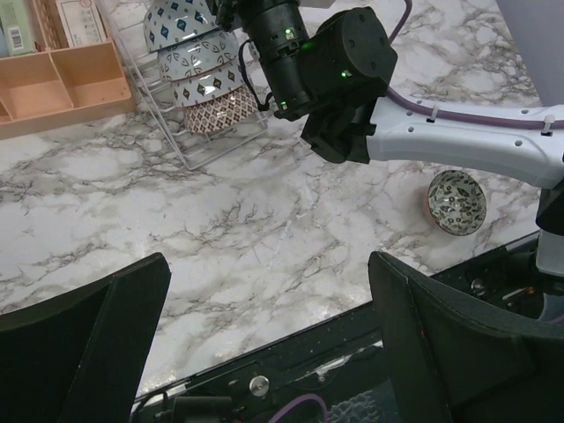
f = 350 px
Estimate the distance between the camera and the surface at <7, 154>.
509 mm
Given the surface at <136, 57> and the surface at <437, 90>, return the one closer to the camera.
the surface at <136, 57>
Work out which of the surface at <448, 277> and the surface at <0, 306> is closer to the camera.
the surface at <0, 306>
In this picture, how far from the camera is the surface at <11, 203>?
499 mm
